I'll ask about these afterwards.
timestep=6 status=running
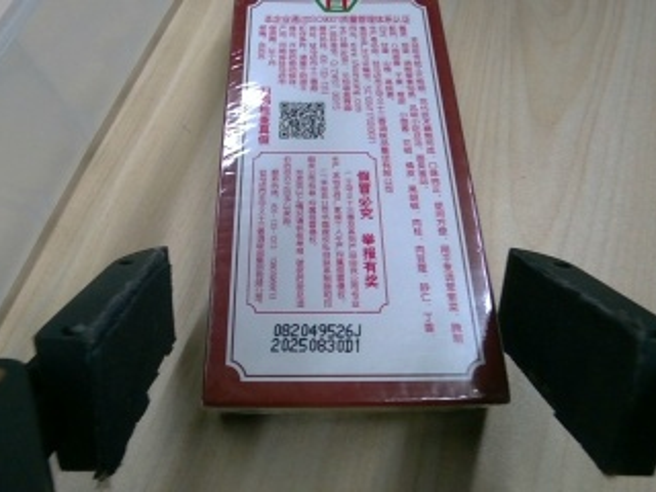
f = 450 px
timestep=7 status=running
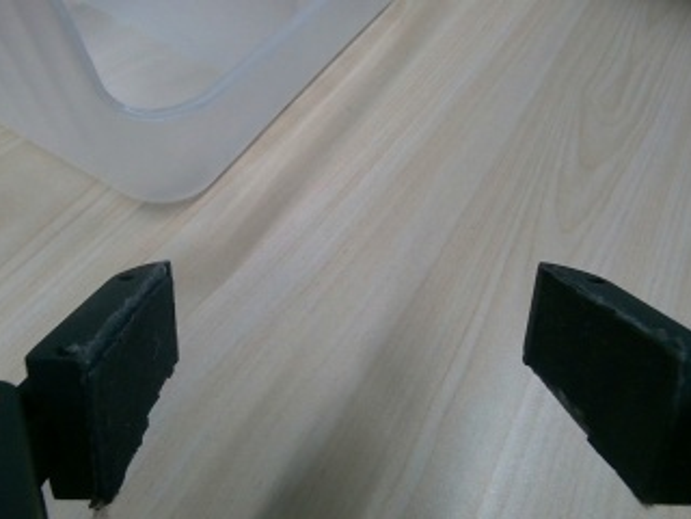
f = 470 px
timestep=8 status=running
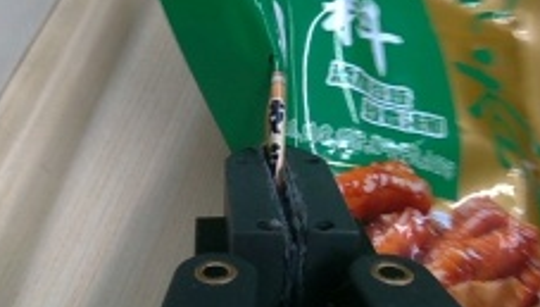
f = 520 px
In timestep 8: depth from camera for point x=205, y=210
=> Maybe 5.9in.
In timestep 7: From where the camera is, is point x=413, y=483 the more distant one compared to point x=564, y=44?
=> no
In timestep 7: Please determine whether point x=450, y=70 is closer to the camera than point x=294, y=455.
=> no
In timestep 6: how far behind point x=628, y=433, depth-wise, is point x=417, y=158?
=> Point x=417, y=158 sits 1.5in further back.
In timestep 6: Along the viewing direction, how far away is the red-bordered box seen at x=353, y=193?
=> That's 3.9in.
